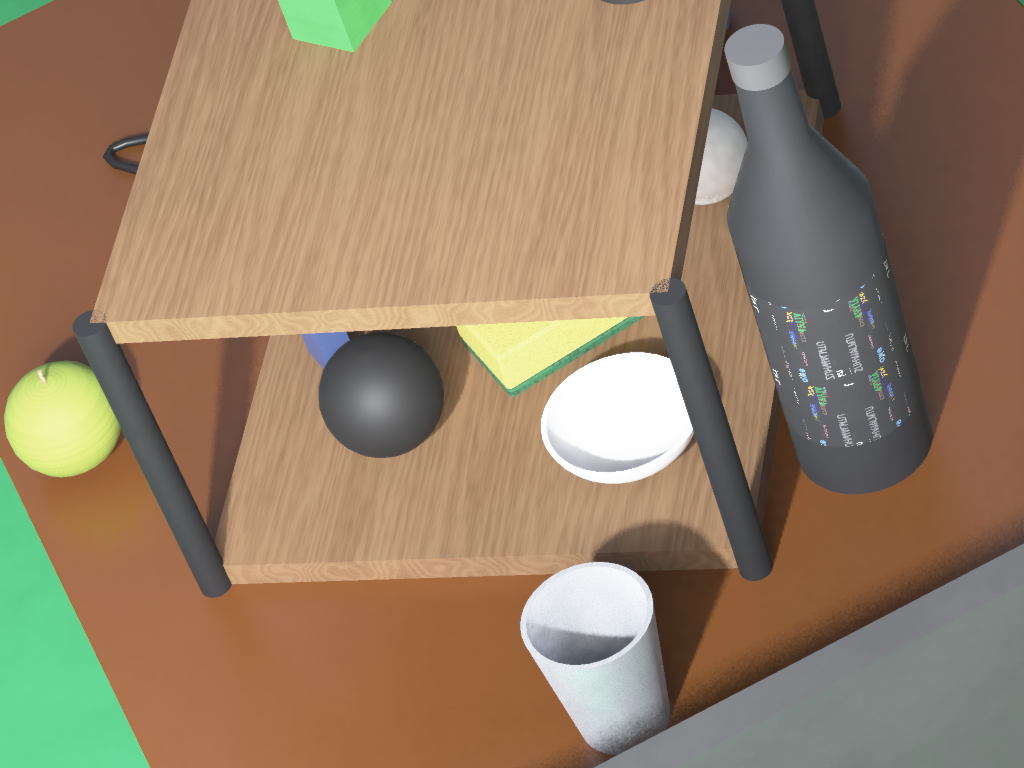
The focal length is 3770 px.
Input: Is the spot at pixel [323, 464] out past 2.9 ft from the camera? Answer in JSON.
Output: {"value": true}
Input: Let me know the depth of the bottle at [821, 286]. (Unit: feet) No need to be exact. Answer in JSON.
Output: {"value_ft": 6}
Input: What's the camera's distance to the ball at [381, 395] in feet? No need to be exact. Answer in JSON.
Output: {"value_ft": 7}
